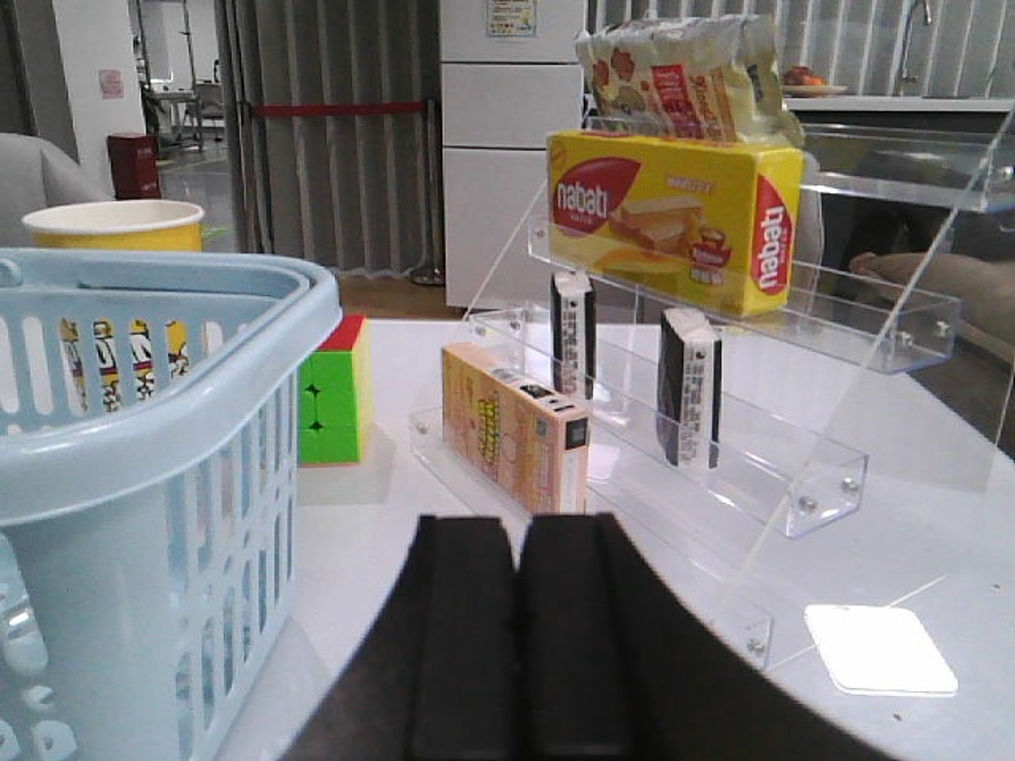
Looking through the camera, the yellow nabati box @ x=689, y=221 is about 46.3 cm away.
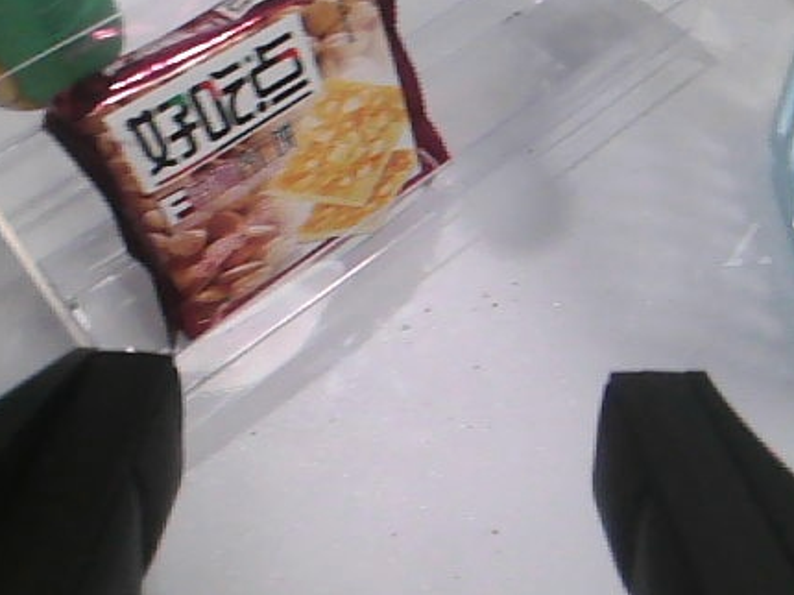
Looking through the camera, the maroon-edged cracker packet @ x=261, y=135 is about 34.9 cm away.
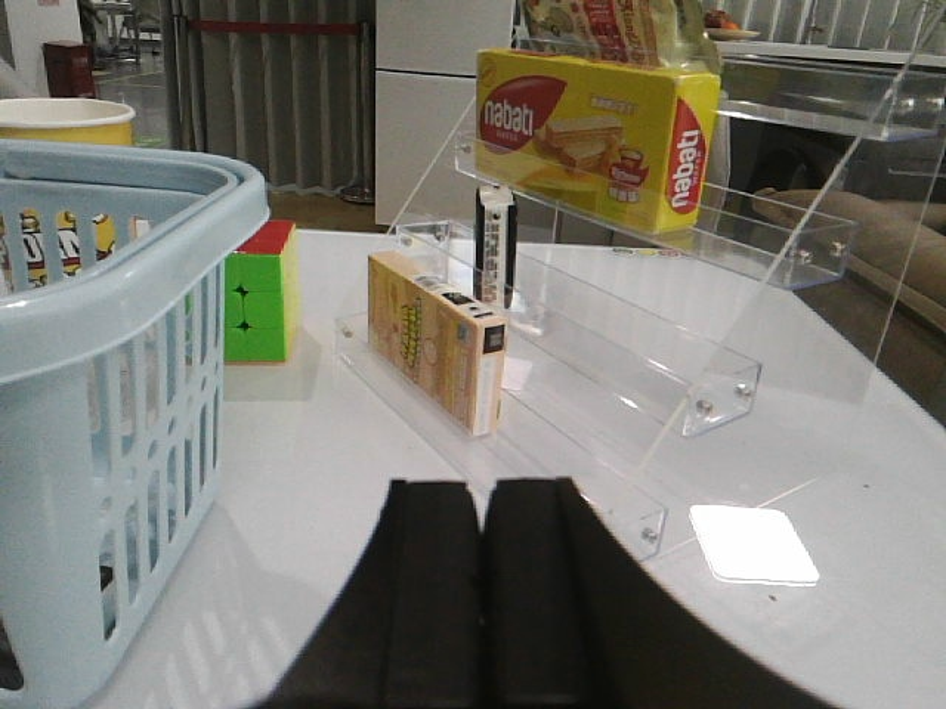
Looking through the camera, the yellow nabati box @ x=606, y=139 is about 45.4 cm away.
